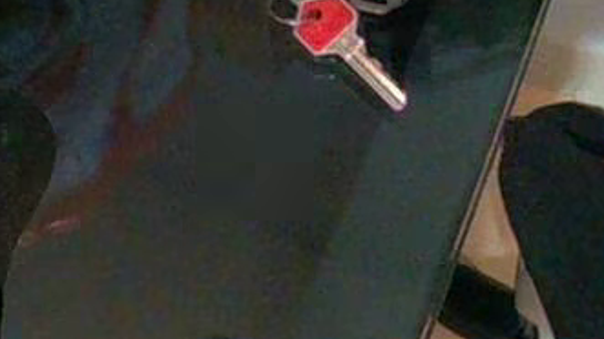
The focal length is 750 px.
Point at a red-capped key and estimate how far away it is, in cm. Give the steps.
Position in the image: (329, 20)
Endpoints: (303, 1), (406, 104)
Span in pixels = √((406 − 303)² + (104 − 1)²) = 146 px
Actual span ≈ 5.3 cm
Depth = focal length × actual span ÷ span in pixels = 750 × 5.3 ÷ 146 = 27.2 cm
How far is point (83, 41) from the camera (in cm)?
29.2
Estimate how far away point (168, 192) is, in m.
0.27
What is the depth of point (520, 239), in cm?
9.6
